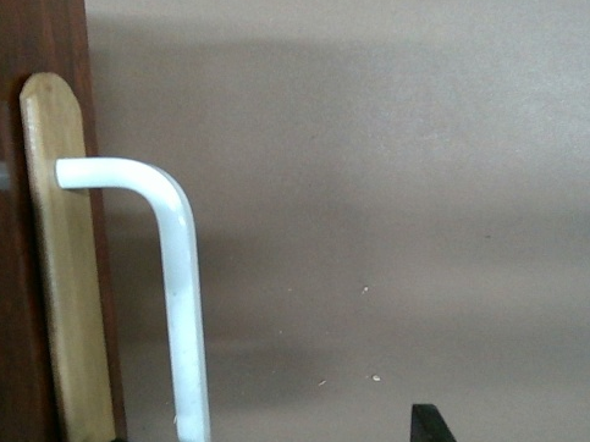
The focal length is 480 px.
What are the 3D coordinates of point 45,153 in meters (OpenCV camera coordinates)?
(-0.066, -0.018, 0.127)

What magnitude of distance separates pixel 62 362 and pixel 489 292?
225 mm

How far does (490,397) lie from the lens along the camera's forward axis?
0.898 ft

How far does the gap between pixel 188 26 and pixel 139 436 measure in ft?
0.779

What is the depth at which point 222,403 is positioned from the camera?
27.6cm

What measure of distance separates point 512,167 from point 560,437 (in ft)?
0.547

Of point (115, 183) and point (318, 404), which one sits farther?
point (318, 404)

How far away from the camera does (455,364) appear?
27.2cm

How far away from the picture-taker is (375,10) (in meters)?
0.256

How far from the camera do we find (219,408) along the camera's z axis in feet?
0.908

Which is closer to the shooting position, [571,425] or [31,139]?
[31,139]

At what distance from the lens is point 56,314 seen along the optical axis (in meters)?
0.127

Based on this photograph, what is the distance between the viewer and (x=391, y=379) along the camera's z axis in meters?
0.273

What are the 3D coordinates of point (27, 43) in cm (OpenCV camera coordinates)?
(-7.3, -4.8, 13.2)

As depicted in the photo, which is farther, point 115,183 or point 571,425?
point 571,425

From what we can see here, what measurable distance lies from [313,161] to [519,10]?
135mm

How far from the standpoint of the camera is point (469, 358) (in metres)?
0.272

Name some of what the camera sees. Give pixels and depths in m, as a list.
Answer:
- white handle (182, 358): 0.126 m
